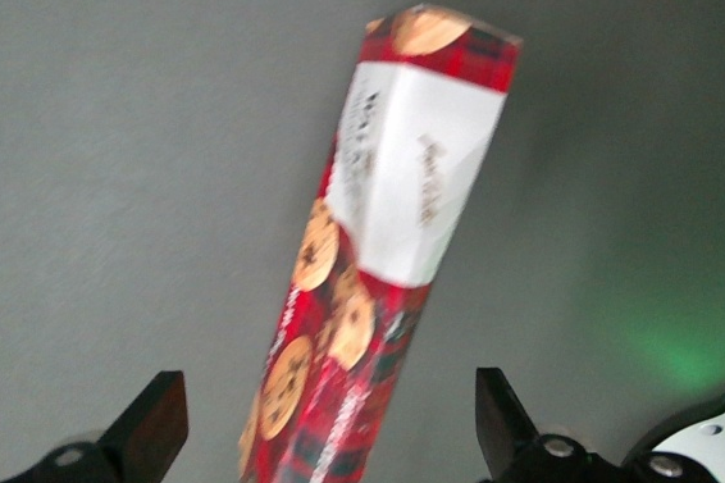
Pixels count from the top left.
In the wrist view, how should the gripper be shifted to sit in line with the red cookie box at pixel <379, 269>? A rough figure will do. Don't use digits.
Right two centimetres; up three centimetres.
What is the distance between the camera and the red cookie box at pixel <379, 269>? A rough figure will do. Don't use digits.
Eighteen centimetres.
